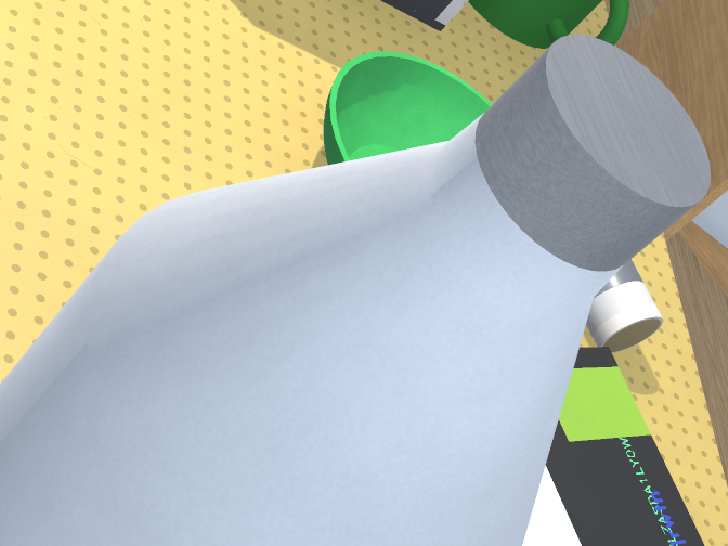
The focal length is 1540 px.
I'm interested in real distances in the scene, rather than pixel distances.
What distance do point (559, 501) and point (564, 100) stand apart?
1.396ft

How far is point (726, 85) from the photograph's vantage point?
79.26 inches

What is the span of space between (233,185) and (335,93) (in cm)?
39.9

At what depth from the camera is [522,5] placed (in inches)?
32.55

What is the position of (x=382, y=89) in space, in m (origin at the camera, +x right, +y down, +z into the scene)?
(0.009, -0.084, 0.707)

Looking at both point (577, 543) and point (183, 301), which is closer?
point (183, 301)

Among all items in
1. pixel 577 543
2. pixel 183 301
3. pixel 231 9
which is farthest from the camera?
pixel 231 9

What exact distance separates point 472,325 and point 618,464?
44.4 centimetres

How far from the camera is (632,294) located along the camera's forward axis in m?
0.709

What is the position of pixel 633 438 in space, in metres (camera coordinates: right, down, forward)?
(0.116, 0.071, 0.664)

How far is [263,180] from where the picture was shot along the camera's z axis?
0.256 metres

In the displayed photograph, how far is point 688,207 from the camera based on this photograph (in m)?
0.210

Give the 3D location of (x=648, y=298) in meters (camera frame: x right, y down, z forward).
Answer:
(0.132, 0.012, 0.713)

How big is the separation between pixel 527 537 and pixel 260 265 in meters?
0.382

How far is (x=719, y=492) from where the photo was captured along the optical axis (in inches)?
28.22

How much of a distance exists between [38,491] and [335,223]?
67 mm

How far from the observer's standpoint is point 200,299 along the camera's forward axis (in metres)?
0.233

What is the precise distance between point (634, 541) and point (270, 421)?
428mm

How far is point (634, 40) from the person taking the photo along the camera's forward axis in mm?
2285

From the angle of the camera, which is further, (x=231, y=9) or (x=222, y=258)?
(x=231, y=9)

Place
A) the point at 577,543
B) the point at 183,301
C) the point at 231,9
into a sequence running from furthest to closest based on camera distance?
the point at 231,9 > the point at 577,543 > the point at 183,301

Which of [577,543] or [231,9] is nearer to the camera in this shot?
[577,543]

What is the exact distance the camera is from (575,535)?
0.607 meters
